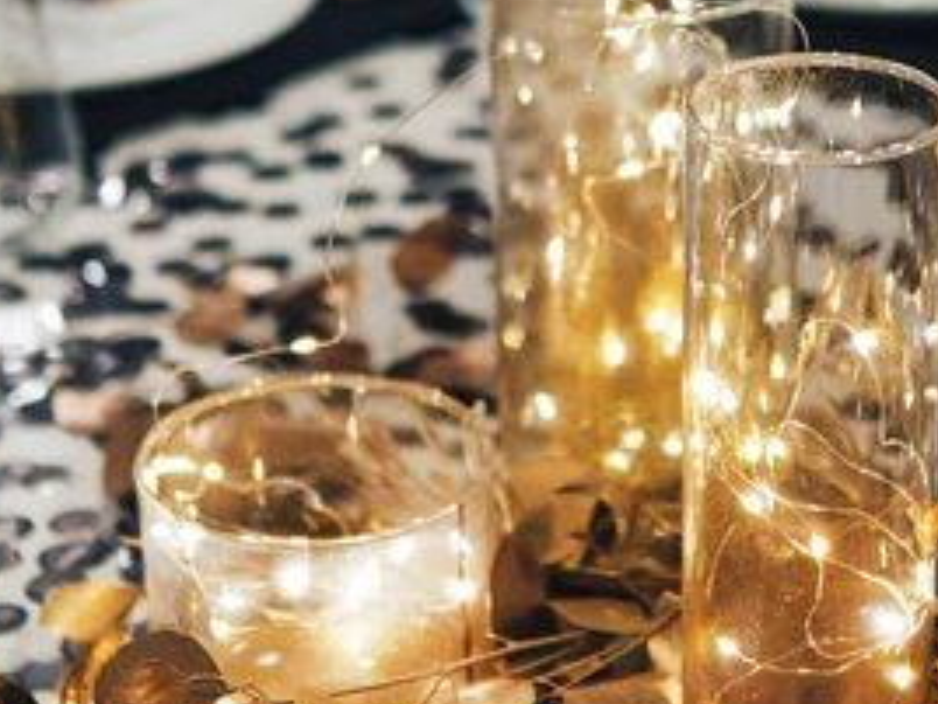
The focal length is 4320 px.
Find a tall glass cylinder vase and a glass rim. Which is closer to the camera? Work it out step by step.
Tall glass cylinder vase: pixel (820, 453), depth ~ 129.1 cm
Glass rim: pixel (316, 383), depth ~ 144.9 cm
Comparison: 129.1 < 144.9
Closer to the camera: tall glass cylinder vase
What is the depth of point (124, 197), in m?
1.811
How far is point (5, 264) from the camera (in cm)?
175.0
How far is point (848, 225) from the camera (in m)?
1.267
